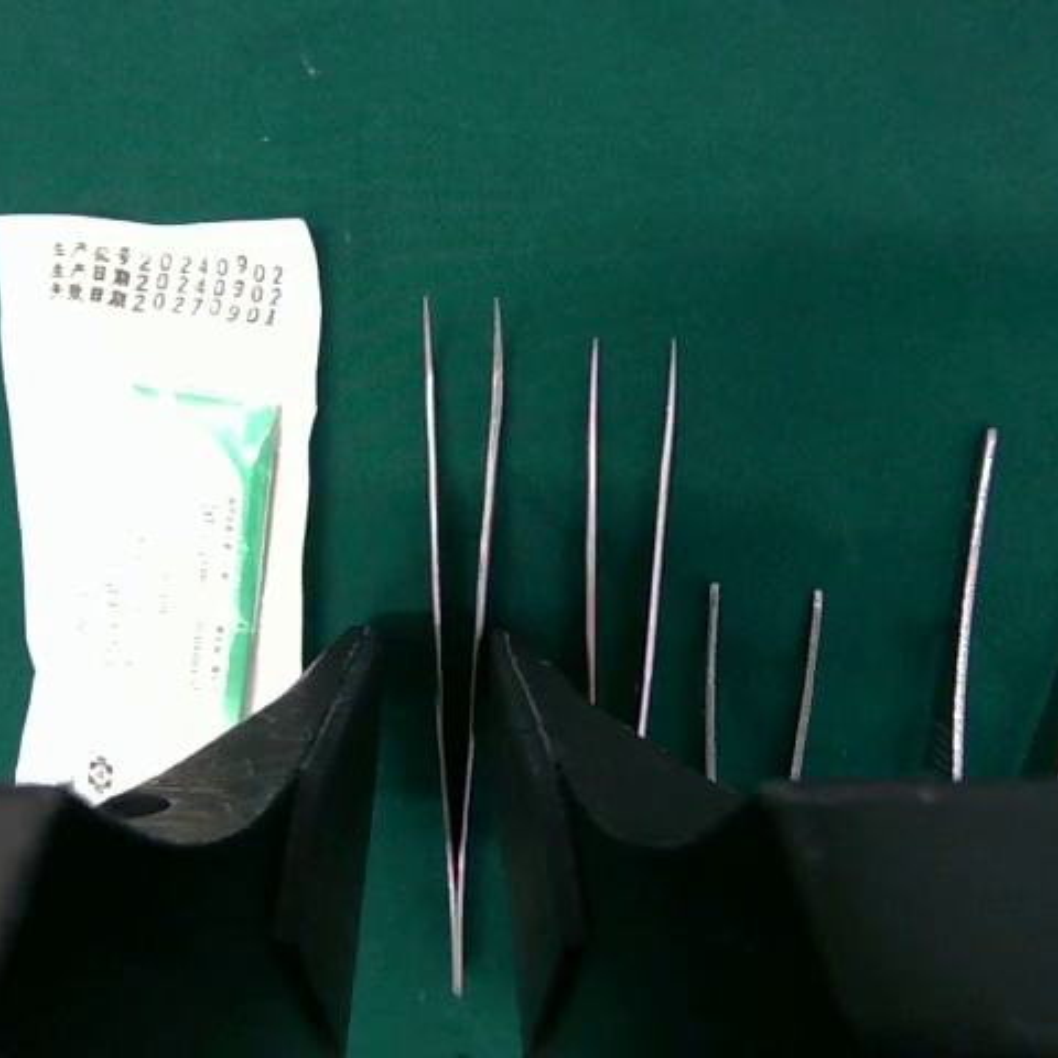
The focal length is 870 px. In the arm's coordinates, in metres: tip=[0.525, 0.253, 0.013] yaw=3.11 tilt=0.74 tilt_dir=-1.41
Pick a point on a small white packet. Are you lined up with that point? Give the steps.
Small white packet: pixel (159, 347)
Spot straight below the gripper: (420, 633)
Gap right in the image ~ -0.046 m
Gap up in the image ~ 0.049 m
Image right, in the arm's axes = (cos(yaw), sin(yaw)) = (cos(3.11), sin(3.11)) = (-1.000, 0.032)
Image up, in the arm's axes = (-sin(yaw), cos(yaw)) = (-0.032, -1.000)
Move = gap right * image right + gap up * image up = -0.046 * (-1.000, 0.032) + 0.049 * (-0.032, -1.000) = (0.044, -0.050) m
Target = tip + move = (0.525, 0.253) + (0.044, -0.050) = (0.569, 0.203) m
Length of the move = sqrt(0.044**2 + (-0.050)**2) = 0.067 m
Lined up (within 0.02 m)? 0.067 >= 0.02, so no
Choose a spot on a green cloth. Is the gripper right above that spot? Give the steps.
Green cloth: pixel (873, 208)
Spot straight below the gripper: (420, 633)
Gap right in the image ~ 0.070 m
Gap up in the image ~ 0.070 m
Image right, in the arm's axes = (cos(yaw), sin(yaw)) = (cos(3.11), sin(3.11)) = (-1.000, 0.032)
Image up, in the arm's axes = (-sin(yaw), cos(yaw)) = (-0.032, -1.000)
Move = gap right * image right + gap up * image up = 0.070 * (-1.000, 0.032) + 0.070 * (-0.032, -1.000) = (-0.072, -0.068) m
Target = tip + move = (0.525, 0.253) + (-0.072, -0.068) = (0.453, 0.185) m
Length of the move = sqrt((-0.072)**2 + (-0.068)**2) = 0.099 m
Lined up (within 0.02 m)? 0.099 >= 0.02, so no
